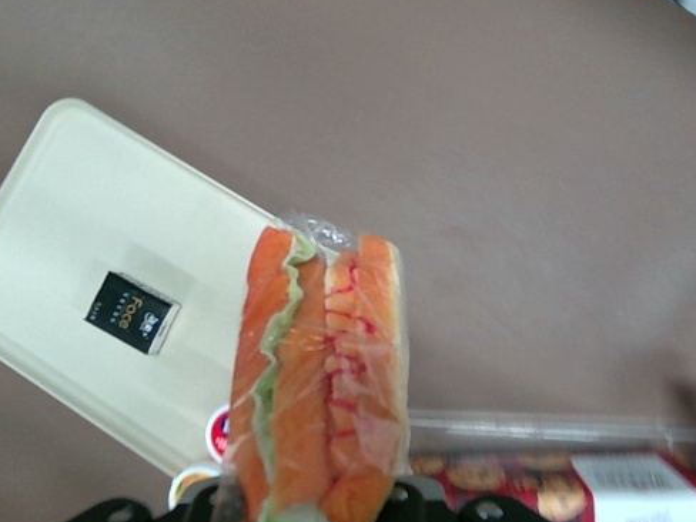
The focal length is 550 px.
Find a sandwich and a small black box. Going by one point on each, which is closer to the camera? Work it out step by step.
Sandwich: pixel (317, 449), depth ≈ 11.1 cm
Small black box: pixel (130, 311), depth ≈ 51.5 cm
Compare the depths: 11.1 < 51.5
Closer to the camera: sandwich
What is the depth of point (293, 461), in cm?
11.0
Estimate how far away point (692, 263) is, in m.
0.500
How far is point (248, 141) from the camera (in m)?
0.544
